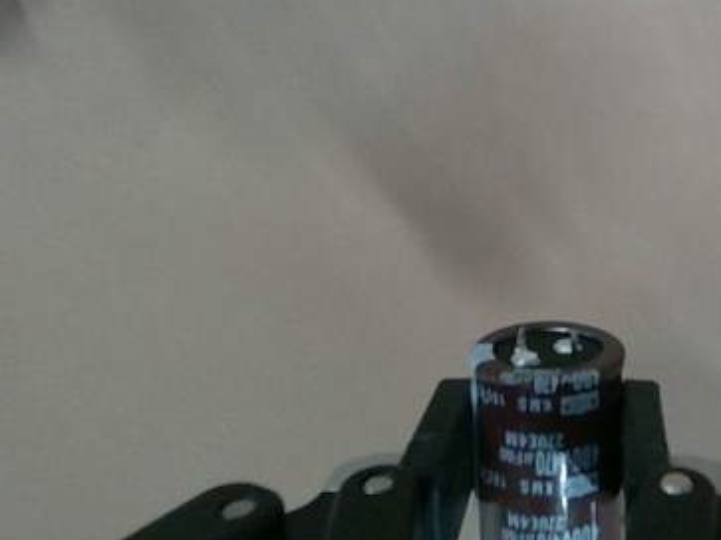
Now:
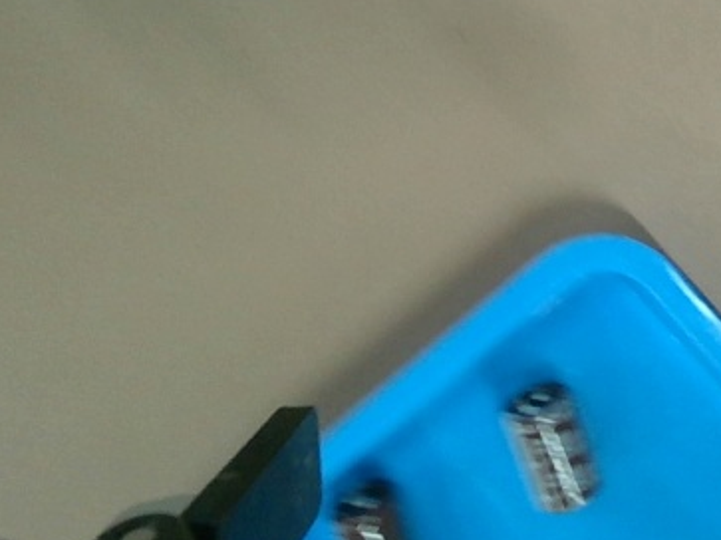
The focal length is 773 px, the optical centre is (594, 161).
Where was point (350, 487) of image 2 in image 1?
out of view
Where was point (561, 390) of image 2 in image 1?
out of view
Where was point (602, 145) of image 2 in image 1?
out of view
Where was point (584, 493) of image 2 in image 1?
out of view
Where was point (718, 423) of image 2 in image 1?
out of view
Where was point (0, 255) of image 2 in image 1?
out of view
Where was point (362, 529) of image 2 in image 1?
out of view
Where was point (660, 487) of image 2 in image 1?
out of view
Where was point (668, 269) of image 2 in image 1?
out of view
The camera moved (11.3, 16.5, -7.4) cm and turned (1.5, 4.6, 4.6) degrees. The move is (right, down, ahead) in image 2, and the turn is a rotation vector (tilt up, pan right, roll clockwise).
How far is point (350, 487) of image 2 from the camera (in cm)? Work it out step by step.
In image 1: out of view, so can't triangulate
Estimated depth ≈ 34.7 cm
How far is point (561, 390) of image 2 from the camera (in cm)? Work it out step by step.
In image 1: out of view, so can't triangulate
Estimated depth ≈ 33.0 cm
